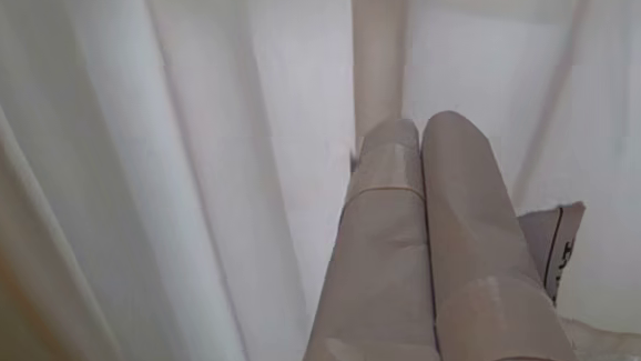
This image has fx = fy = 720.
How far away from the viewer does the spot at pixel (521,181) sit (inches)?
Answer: Depth: 31.6 inches.
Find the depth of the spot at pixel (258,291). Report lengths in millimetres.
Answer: Depth: 936 millimetres.
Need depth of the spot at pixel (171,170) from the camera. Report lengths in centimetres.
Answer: 78.0 centimetres or so.
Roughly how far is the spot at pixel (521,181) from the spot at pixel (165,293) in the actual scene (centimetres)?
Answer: Somewhere around 45.7 centimetres.
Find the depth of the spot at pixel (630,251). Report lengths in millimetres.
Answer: Approximately 1038 millimetres.
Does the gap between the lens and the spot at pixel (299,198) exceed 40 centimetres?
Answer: Yes.
